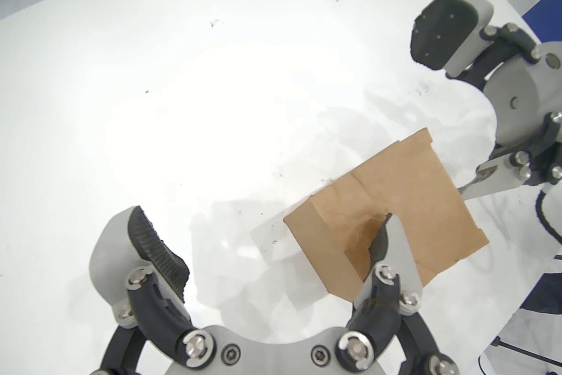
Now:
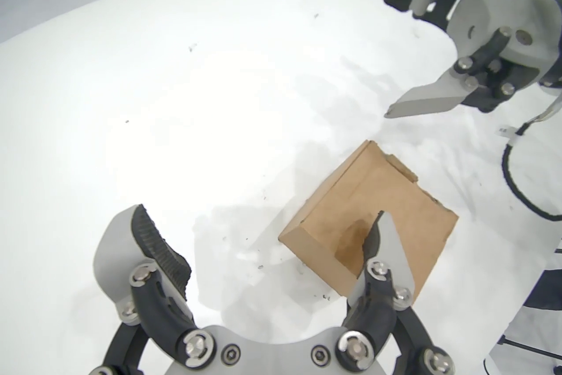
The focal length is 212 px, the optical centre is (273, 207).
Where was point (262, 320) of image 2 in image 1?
[263, 315]
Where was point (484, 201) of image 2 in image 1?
[489, 200]
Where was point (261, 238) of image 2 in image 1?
[264, 232]
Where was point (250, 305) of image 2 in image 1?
[251, 300]
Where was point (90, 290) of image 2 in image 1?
hidden
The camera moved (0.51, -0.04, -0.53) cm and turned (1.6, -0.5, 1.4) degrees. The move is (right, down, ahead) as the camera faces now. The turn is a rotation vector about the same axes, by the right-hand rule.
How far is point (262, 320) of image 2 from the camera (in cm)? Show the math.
Match in image 1: (263, 315)
Lens distortion: small
Corrected for the turn = (263, 315) rotated by (-1.6, 0.5, -1.4) degrees = (267, 323)
Parallax in x = 267 - 262 = 5 px, too small to triangulate
Depth ≈ 17.9 cm
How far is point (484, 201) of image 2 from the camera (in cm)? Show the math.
Match in image 1: (489, 200)
Lens distortion: too large to triangulate
Depth ≈ 24.6 cm
